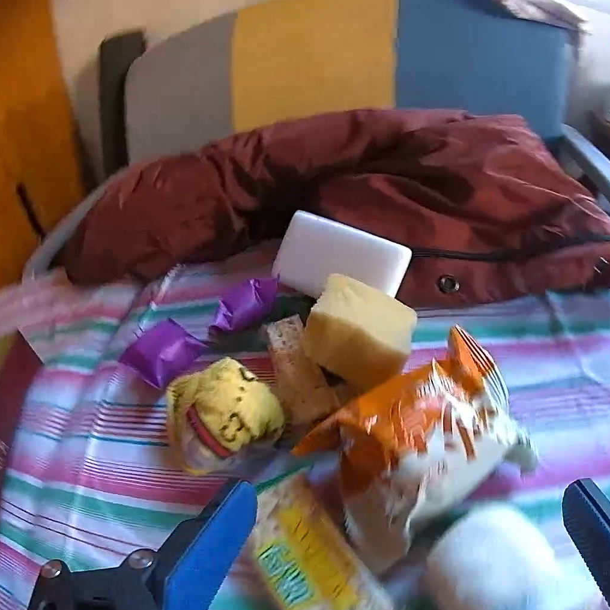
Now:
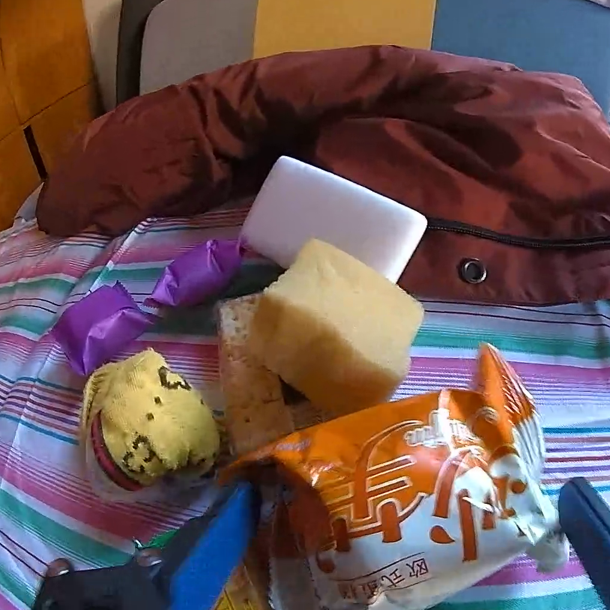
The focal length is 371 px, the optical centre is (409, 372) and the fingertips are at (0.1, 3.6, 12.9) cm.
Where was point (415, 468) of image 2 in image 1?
[427, 410]
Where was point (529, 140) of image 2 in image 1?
[480, 179]
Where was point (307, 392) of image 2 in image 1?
[345, 376]
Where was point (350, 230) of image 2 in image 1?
[356, 264]
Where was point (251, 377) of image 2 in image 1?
[301, 373]
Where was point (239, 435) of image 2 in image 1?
[300, 411]
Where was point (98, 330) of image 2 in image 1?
[166, 354]
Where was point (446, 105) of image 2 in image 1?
[415, 159]
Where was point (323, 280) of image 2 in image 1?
[347, 299]
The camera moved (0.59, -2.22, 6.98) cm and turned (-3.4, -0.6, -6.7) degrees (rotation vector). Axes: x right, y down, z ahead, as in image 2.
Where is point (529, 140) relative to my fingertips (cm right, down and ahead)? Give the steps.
Same point in image 1: (480, 179)
Lens distortion: too large to triangulate
Estimated depth ≈ 17.4 cm
Right of the camera ≈ 6.9 cm
Down from the camera ≈ -13.3 cm
From the fingertips = (right, down, depth) − fingertips = (6.9, -13.3, 17.4) − (0.1, 3.6, 12.9) = (6.8, -16.9, 4.5) cm
If I closed now, would that point be between the fingertips? no
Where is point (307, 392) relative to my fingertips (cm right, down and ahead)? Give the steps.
Same point in image 1: (345, 376)
Lens distortion: small
Without the rotation = (345, 376) rotated by (3.4, 0.6, 6.7) degrees = (350, 347)
Parallax in y = 347 − 392 = -45 px
Pixels from centre = 347 − 372 = -25 px
Depth = (focal length × move down − pixels from centre × move ahead) / parallax = (371 × (-2.22) − (-25) × 6.98) / (-45) = (-823.62 − (-174.5)) / (-45) = -649.12 / (-45) = 14.4 cm
Right of the camera = (x − centre x) × depth / focal length = (307 − 409) × 14.4 / 371 = -4.0 cm
Down from the camera = (y − centre y) × depth / focal length = (392 − 372) × 14.4 / 371 = 0.8 cm
From the fingertips = (right, down, depth) − fingertips = (-4.0, 0.8, 14.4) − (0.1, 3.6, 12.9) = (-4.1, -2.8, 1.5) cm
If I closed now, would that point be between the fingertips? no
